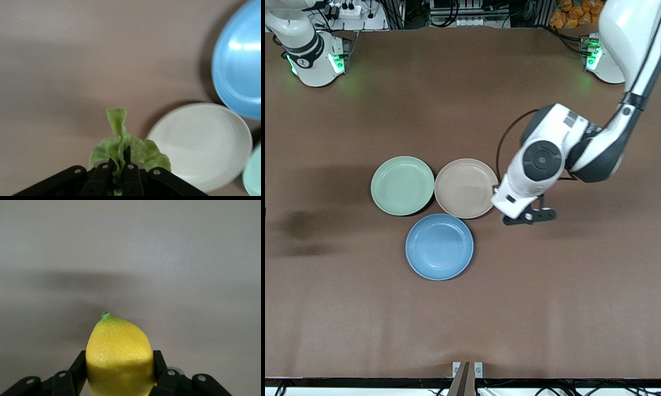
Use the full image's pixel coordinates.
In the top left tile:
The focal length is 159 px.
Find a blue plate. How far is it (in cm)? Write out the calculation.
Pixel: (240, 61)
Endpoints: (236, 12), (236, 112)
Apparent size = 112 - 12 = 100 px
True size: about 16.2 cm
Distance = focal length * true size / apparent size = 159 * 16.2 / 100 = 25.8 cm
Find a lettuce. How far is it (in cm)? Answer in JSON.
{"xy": [123, 149], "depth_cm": 14.0}
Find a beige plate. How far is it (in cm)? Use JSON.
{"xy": [203, 144], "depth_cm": 30.7}
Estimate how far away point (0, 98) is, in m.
0.289
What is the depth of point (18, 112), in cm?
29.8
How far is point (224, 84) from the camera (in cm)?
26.1
